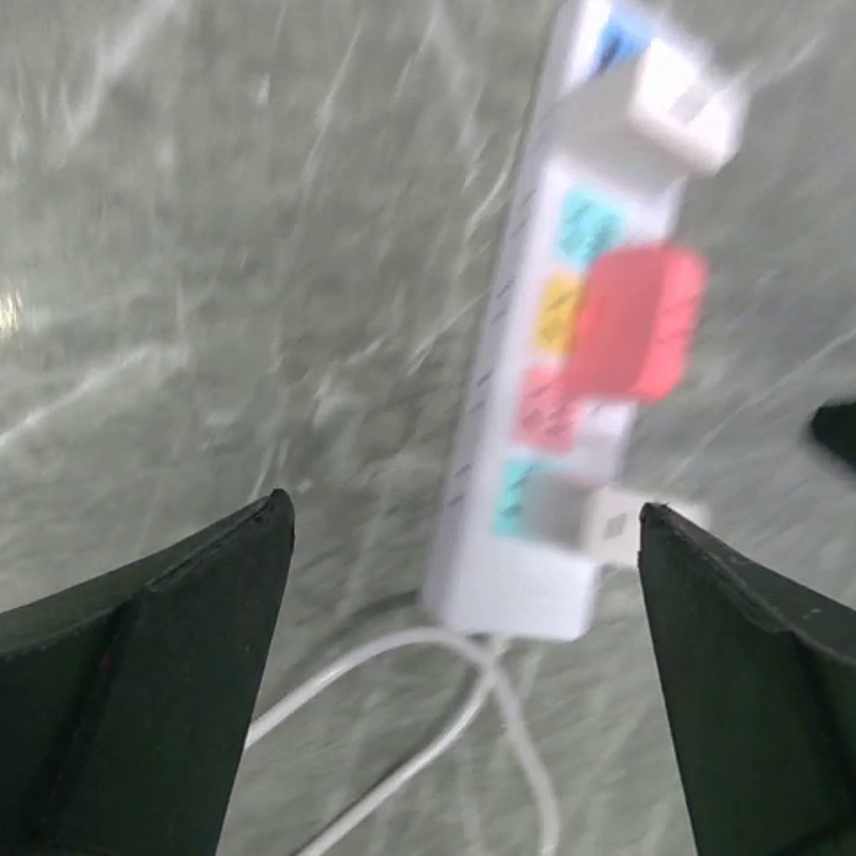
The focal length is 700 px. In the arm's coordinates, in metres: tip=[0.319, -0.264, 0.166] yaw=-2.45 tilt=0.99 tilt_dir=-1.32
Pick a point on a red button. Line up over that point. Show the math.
Red button: at (642, 289)
Spot straight below the gripper: (269, 465)
Offset right in the picture ≈ 0.127 m
Offset up in the picture ≈ 0.072 m
Picture right, in the arm's axes = (cos(yaw), sin(yaw)) = (cos(-2.45), sin(-2.45)) = (-0.770, -0.638)
Picture up, in the arm's axes = (-sin(yaw), cos(yaw)) = (0.638, -0.770)
Move = offset right · picture right + offset up · picture up = 0.127 · (-0.770, -0.638) + 0.072 · (0.638, -0.770) = (-0.052, -0.136) m
Goal = tip + move = (0.319, -0.264) + (-0.052, -0.136) = (0.267, -0.400) m
Distance to move = √((-0.052)² + (-0.136)²) = 0.146 m
Lined up before the move (within 0.02 m)? 0.146 ≥ 0.02, so no
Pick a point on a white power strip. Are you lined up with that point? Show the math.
White power strip: at (633, 111)
Spot straight below the gripper: (269, 465)
Offset right in the picture ≈ 0.115 m
Offset up in the picture ≈ 0.139 m
Picture right, in the arm's axes = (cos(yaw), sin(yaw)) = (cos(-2.45), sin(-2.45)) = (-0.770, -0.638)
Picture up, in the arm's axes = (-sin(yaw), cos(yaw)) = (0.638, -0.770)
Move = offset right · picture right + offset up · picture up = 0.115 · (-0.770, -0.638) + 0.139 · (0.638, -0.770) = (0.000, -0.180) m
Goal = tip + move = (0.319, -0.264) + (0.000, -0.180) = (0.319, -0.444) m
Distance to move = √(0.000² + (-0.180)²) = 0.180 m
Lined up (within 0.02 m)? 0.180 ≥ 0.02, so no
